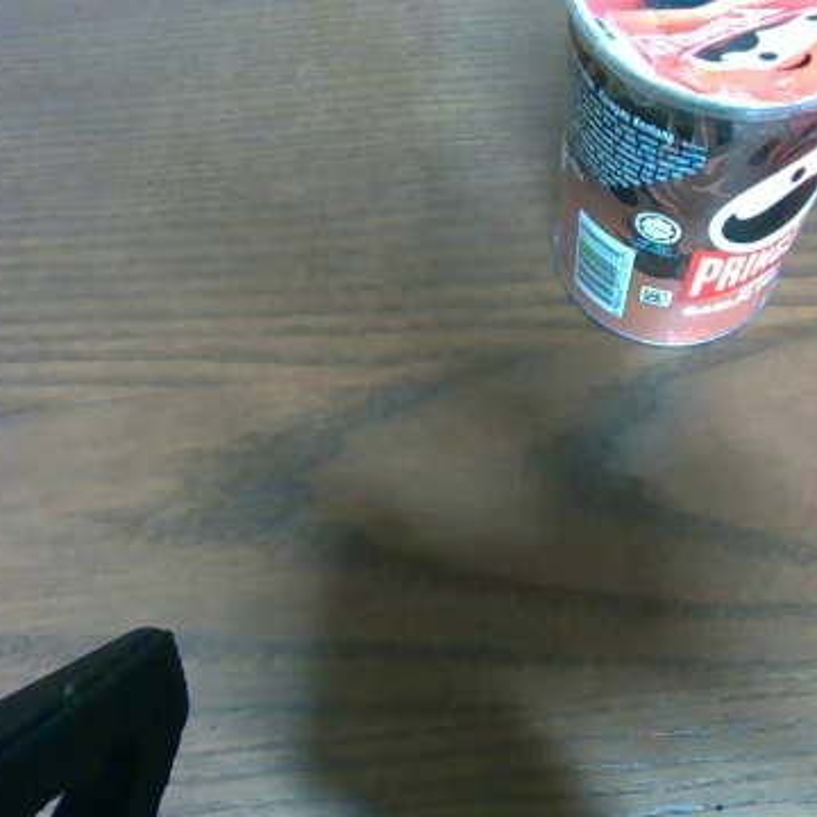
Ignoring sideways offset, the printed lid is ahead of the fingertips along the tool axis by 72 mm.
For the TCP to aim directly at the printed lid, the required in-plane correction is 42 mm to the right and 71 mm up.
